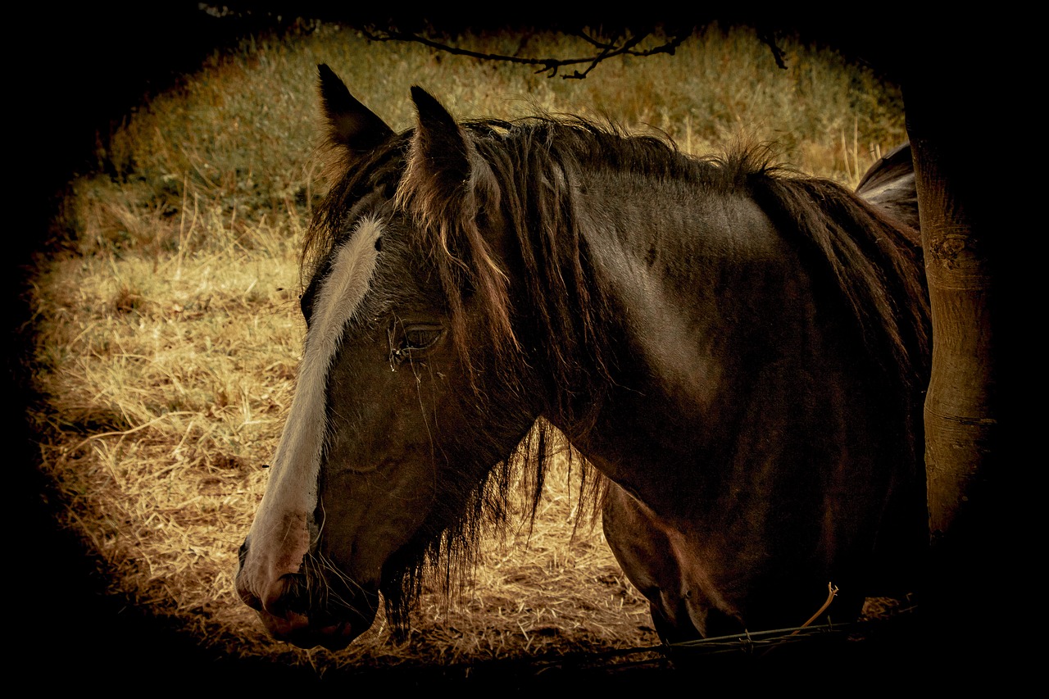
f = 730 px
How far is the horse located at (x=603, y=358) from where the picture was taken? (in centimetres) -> 109.7 centimeters
